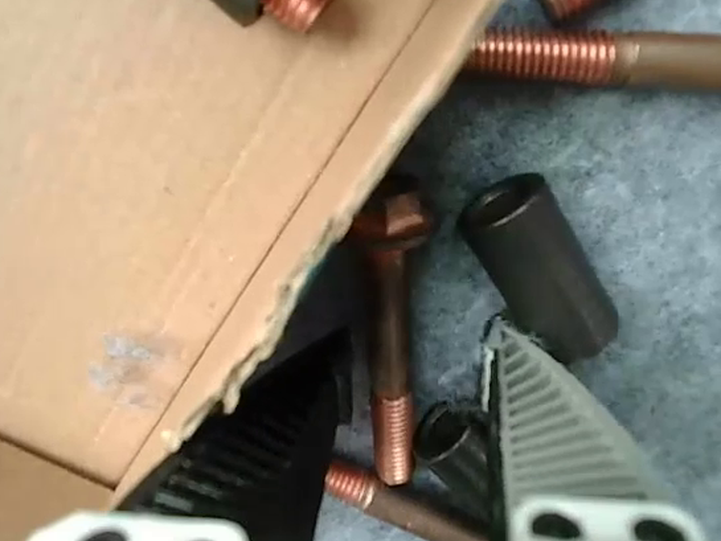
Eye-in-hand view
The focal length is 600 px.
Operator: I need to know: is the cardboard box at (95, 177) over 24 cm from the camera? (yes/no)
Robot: no
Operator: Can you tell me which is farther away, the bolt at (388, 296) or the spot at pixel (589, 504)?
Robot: bolt at (388, 296)
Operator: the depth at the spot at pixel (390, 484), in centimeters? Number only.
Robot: 14.6
